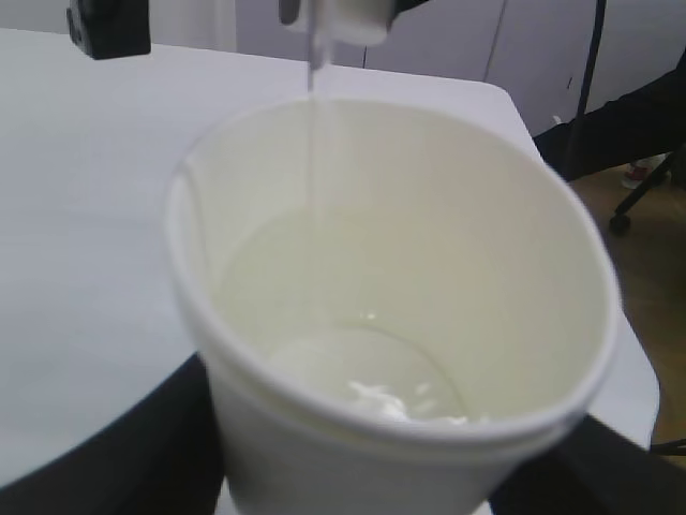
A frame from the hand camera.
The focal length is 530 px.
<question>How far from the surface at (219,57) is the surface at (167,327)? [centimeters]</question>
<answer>Straight line: 40.7 centimeters.</answer>
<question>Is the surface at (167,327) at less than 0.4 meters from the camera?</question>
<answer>yes</answer>
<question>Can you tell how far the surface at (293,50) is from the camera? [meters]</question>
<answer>1.541 meters.</answer>
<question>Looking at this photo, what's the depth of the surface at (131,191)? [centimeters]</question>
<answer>That's 34.8 centimeters.</answer>
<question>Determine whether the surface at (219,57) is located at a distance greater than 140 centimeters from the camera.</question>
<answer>no</answer>
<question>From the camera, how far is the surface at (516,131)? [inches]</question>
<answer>Around 19.5 inches.</answer>
